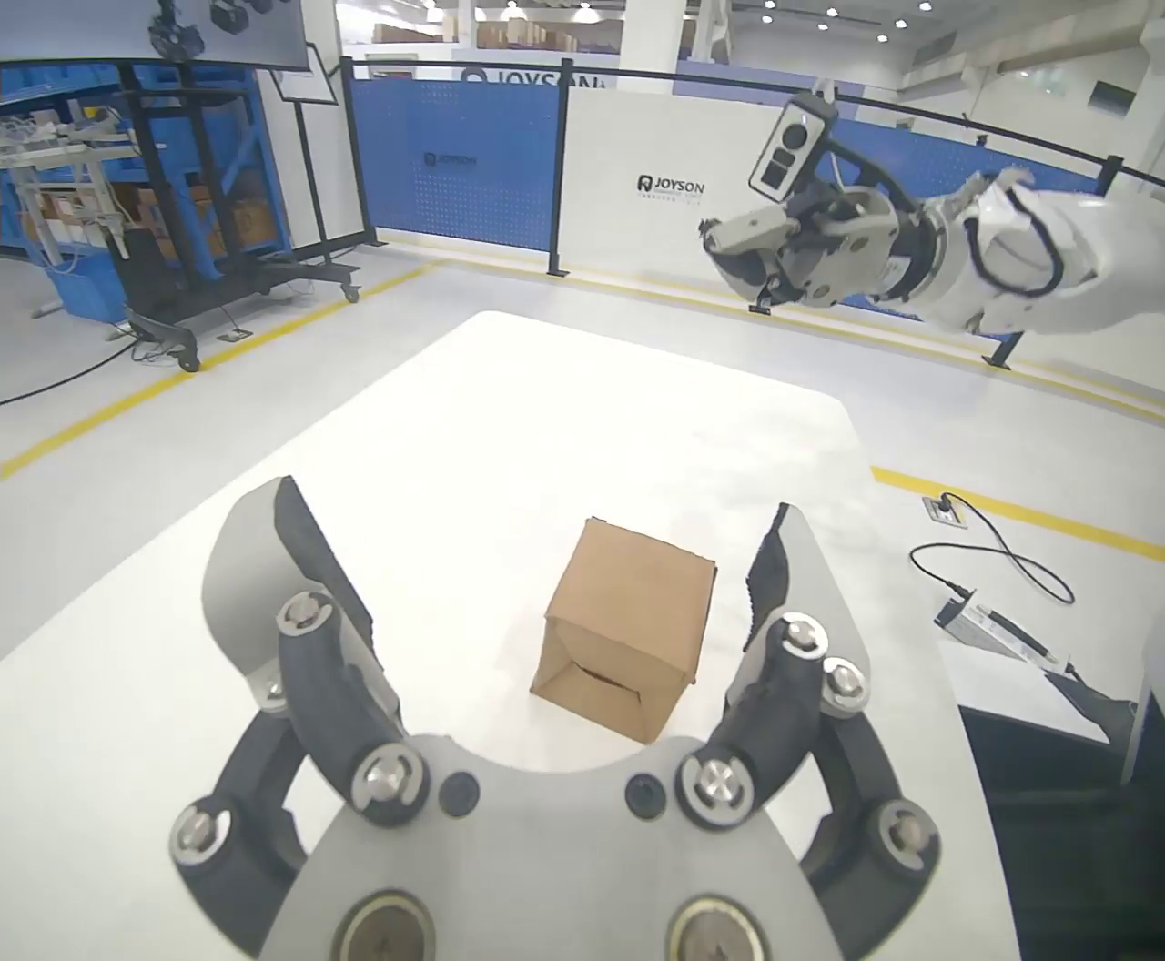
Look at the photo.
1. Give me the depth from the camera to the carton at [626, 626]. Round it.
0.21 m
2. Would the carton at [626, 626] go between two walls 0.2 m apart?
yes
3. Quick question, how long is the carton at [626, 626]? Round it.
0.11 m
